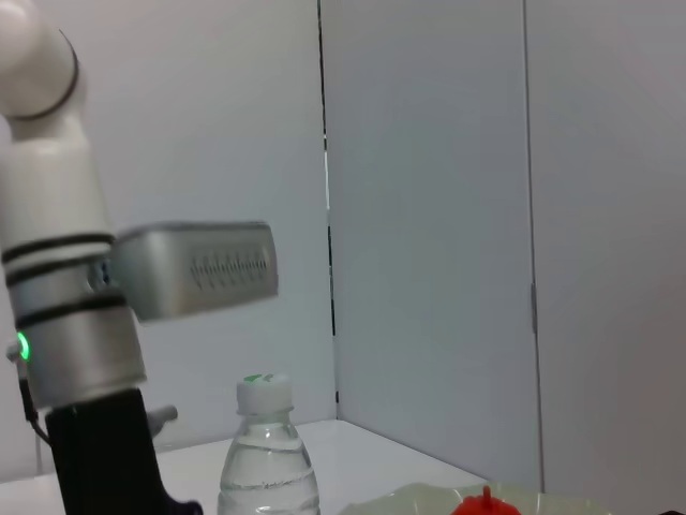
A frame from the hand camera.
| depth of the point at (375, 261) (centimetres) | 87 |
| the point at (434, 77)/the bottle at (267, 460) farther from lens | point at (434, 77) |
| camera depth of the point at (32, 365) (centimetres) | 34 |
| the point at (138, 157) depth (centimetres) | 84 |
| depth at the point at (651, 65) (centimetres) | 51 |
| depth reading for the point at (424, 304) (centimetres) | 78 |
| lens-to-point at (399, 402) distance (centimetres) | 84 |
